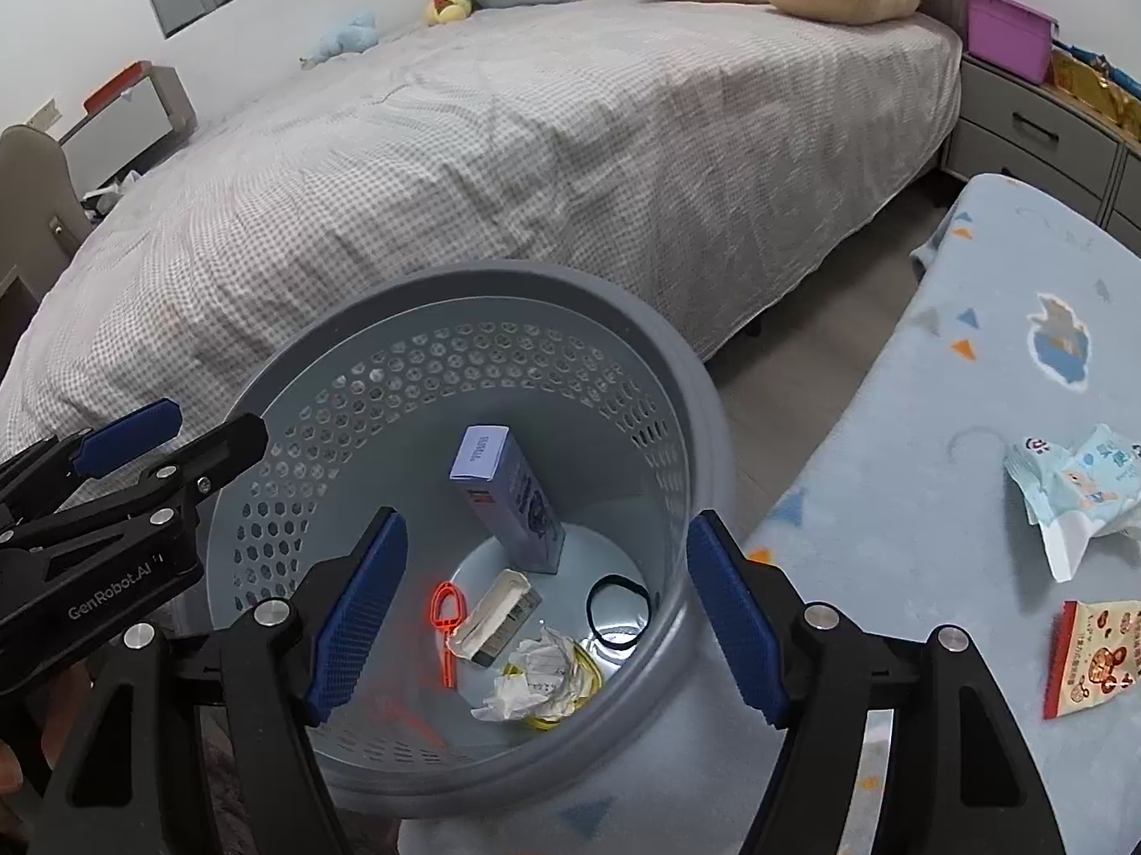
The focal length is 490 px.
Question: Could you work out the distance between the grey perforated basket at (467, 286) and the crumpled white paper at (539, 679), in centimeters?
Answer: 26.6cm.

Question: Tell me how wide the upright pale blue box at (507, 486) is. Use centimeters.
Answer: 5.2cm.

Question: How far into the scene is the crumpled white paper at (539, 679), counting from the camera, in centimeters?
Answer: 30.4cm.

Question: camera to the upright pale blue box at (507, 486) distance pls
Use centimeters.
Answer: 32.5cm.

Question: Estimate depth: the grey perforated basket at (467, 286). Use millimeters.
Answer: 268mm.

